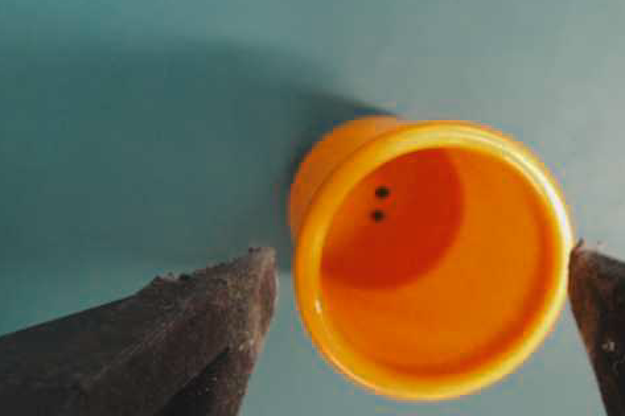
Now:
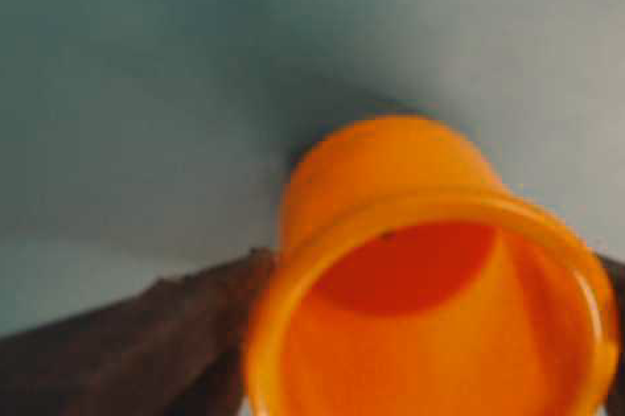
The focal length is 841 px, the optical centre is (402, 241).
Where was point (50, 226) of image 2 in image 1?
[100, 256]
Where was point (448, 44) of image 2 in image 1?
[396, 70]
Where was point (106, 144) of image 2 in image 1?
[140, 182]
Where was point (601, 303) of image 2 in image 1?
moved
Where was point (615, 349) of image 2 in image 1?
moved
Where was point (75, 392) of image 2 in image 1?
on the gripper
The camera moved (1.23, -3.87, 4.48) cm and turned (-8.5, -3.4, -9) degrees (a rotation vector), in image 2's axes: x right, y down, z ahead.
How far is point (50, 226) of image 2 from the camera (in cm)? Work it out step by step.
Same point in image 1: (100, 256)
Lens distortion: small
Corrected for the turn = (100, 256) rotated by (8.5, 3.4, 9) degrees = (163, 89)
Disparity in y = 89 - 226 = -137 px
Pixels from centre = 89 - 241 = -152 px
Depth = (focal length * move down - pixels from centre * move ahead) / disparity = (841 * (-3.87) - (-152) * 4.48) / (-137) = (-3254.67 - (-680.96)) / (-137) = -2573.71 / (-137) = 18.8 cm
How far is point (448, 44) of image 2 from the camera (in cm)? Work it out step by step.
Same point in image 1: (396, 70)
Lens distortion: small
Corrected for the turn = (396, 70) rotated by (8.5, 3.4, 9) degrees = (485, -60)
Disparity in y = -60 - 44 = -104 px
Pixels from centre = -60 - 241 = -301 px
Depth = (focal length * move down - pixels from centre * move ahead) / disparity = (841 * (-3.87) - (-301) * 4.48) / (-104) = (-3254.67 - (-1348.48)) / (-104) = -1906.19 / (-104) = 18.3 cm
